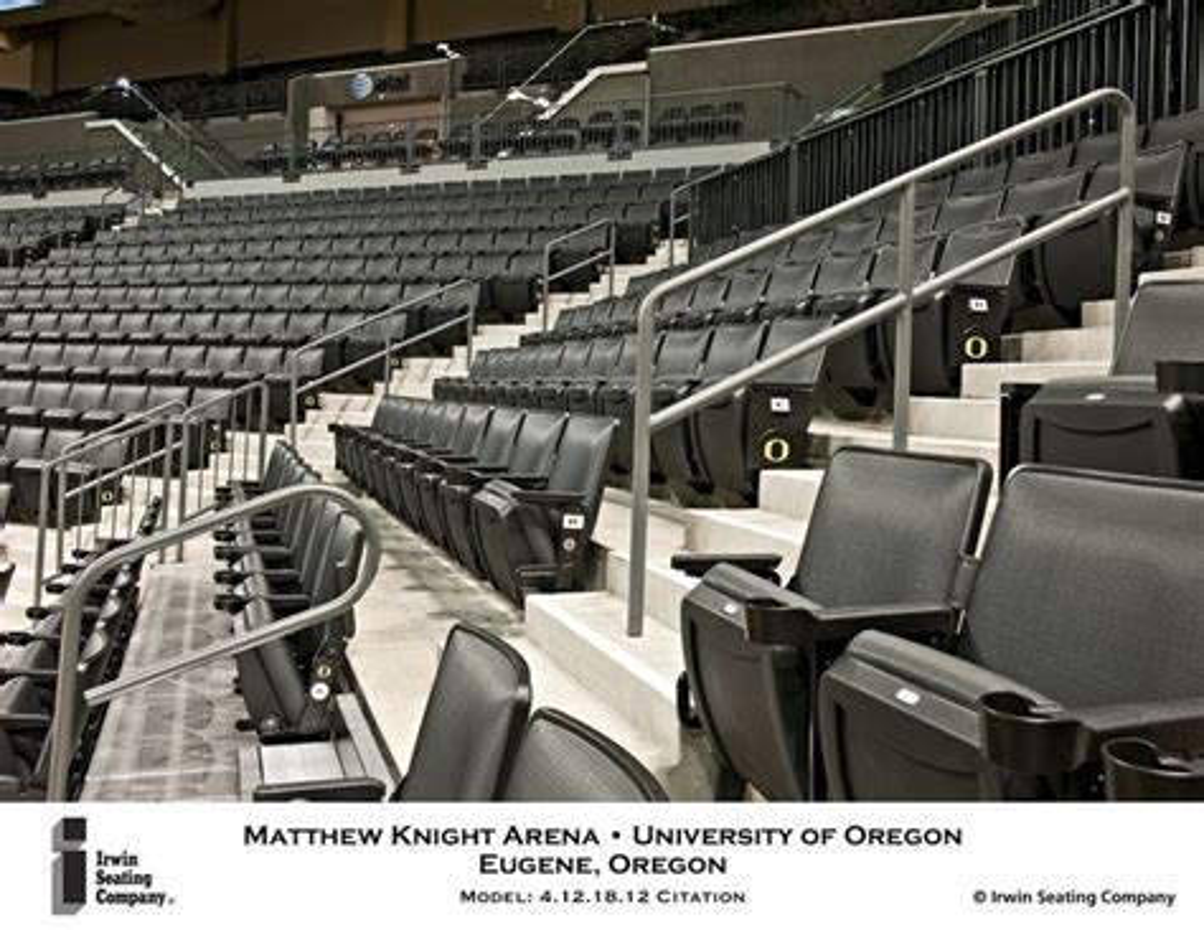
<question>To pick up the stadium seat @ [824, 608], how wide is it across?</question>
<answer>~0.51 m</answer>
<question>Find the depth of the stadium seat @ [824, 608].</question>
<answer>~3.52 m</answer>
